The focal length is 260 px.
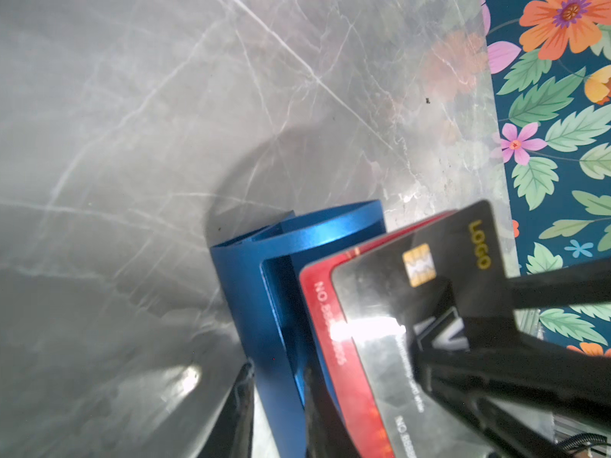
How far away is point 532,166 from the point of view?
420 millimetres

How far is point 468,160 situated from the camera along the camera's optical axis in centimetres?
27.0

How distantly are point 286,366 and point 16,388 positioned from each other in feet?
0.230

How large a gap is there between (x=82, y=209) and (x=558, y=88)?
1.749ft

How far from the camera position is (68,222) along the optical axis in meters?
0.064

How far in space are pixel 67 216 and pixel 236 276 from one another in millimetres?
49

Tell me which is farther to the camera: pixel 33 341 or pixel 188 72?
pixel 188 72

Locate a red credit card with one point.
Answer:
(320,302)

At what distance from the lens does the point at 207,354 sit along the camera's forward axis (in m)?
0.088

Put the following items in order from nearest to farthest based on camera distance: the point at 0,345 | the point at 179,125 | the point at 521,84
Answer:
the point at 0,345
the point at 179,125
the point at 521,84

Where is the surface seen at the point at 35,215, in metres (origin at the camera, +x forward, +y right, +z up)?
(0.060, -0.069, 0.003)

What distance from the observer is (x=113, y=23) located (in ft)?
0.236

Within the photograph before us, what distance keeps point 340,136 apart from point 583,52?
1.380 ft

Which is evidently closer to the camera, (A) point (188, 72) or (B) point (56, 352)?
(B) point (56, 352)

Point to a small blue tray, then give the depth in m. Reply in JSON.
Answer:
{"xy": [252, 278], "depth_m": 0.078}

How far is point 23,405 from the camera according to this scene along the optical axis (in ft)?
0.189

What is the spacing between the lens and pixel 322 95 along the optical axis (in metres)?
0.131

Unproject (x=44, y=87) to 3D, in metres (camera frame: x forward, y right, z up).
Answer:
(0.061, -0.068, 0.035)

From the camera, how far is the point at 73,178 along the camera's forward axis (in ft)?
0.213
